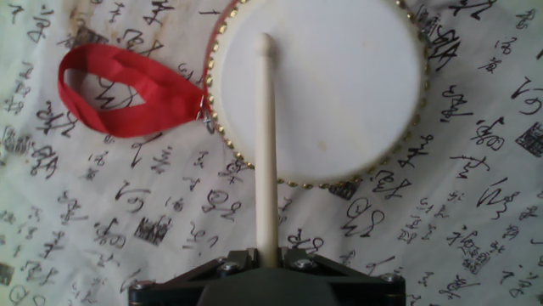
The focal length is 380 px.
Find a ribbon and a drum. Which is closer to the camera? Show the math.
Ribbon: pixel (170, 94), depth ≈ 37.3 cm
Drum: pixel (351, 69), depth ≈ 27.3 cm
Compare the depths: 27.3 < 37.3
Answer: drum
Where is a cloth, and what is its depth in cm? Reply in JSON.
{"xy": [125, 209], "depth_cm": 43.4}
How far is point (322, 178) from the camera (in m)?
0.303
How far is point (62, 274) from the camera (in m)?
0.460
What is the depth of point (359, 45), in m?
0.268
